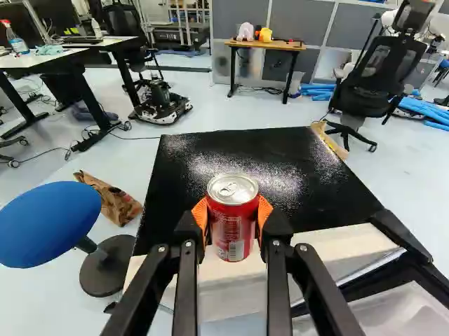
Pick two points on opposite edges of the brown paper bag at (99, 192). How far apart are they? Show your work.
Actual span ≈ 44.6 cm
Endpoints: (75, 173), (133, 218)
Apparent span = √((133 - 75)² + (218 - 173)²) = 73 px
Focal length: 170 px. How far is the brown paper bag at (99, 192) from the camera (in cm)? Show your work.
Depth = focal length · actual span / apparent span = 170 · 44.6 / 73 = 103.9 cm
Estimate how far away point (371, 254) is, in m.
0.27
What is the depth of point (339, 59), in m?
2.52
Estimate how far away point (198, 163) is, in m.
0.41
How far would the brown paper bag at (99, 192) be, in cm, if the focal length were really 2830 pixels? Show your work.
Depth = focal length · actual span / apparent span = 2830 · 44.6 / 73 = 1729.0 cm
